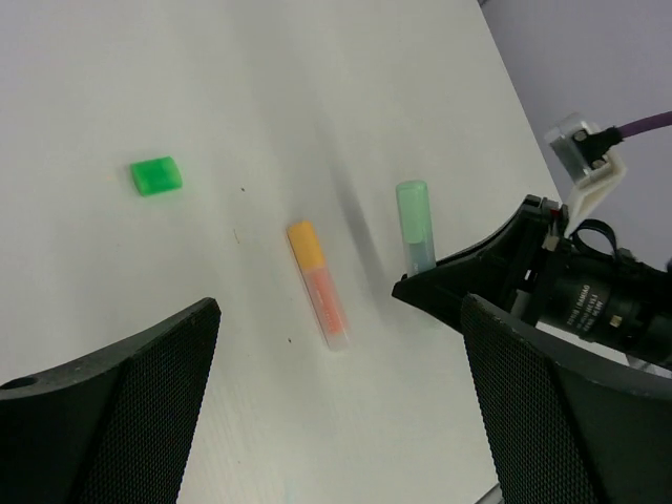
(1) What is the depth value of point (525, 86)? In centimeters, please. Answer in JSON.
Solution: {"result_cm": 77.5}
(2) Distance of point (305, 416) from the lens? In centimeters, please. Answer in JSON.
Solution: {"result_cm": 33.0}
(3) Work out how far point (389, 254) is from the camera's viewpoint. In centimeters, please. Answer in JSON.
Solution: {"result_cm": 43.4}
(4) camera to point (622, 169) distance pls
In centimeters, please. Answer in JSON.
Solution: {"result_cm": 23.3}
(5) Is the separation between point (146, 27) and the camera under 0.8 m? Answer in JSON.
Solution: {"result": true}
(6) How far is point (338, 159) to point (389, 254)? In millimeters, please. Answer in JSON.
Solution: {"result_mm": 114}
